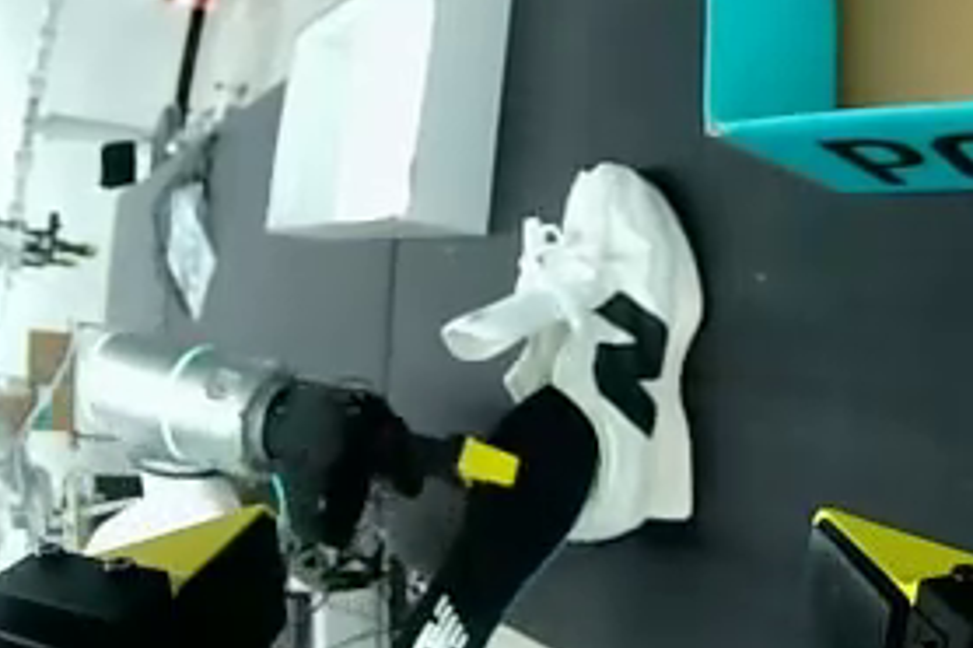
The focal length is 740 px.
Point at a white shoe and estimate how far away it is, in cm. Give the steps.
Pixel: (600, 313)
Endpoints: (526, 227), (691, 479)
Size in pixels = sqrt((691 - 526)^2 + (479 - 227)^2) = 301 px
Actual size: about 22.8 cm
Depth = focal length * actual size / size in pixels = 740 * 22.8 / 301 = 56.1 cm
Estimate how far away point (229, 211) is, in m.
1.424
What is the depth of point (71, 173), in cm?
374.4
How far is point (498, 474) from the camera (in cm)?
49.5
